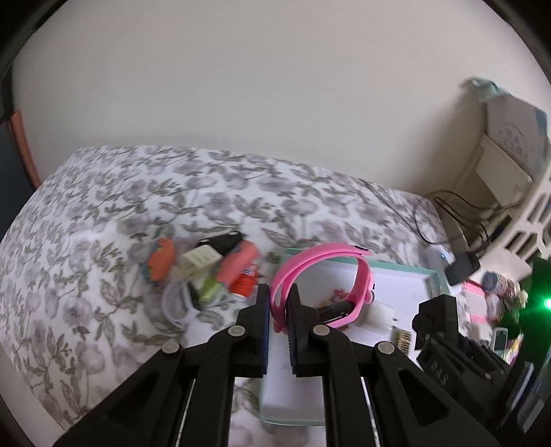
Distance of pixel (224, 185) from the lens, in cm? ~41.9 cm.
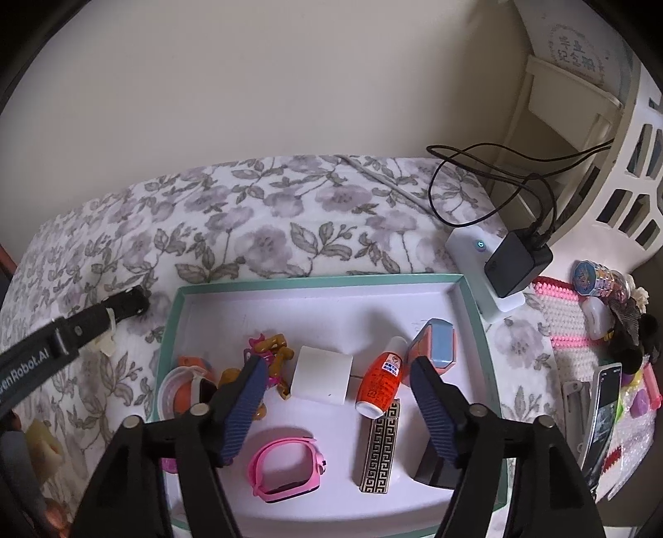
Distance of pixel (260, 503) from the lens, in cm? ~15.1 cm.
